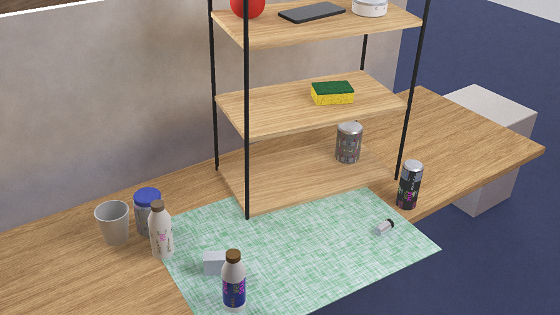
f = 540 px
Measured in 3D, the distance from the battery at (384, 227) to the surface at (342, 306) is 0.95m.
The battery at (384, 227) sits 1.33m from the camera.
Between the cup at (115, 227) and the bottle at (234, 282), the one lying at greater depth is the cup.
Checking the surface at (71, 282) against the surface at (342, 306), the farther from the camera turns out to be the surface at (342, 306).
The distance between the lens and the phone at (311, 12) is 1.28m.
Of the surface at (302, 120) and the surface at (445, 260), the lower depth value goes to the surface at (302, 120).
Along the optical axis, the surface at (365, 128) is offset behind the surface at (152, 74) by 0.27m.
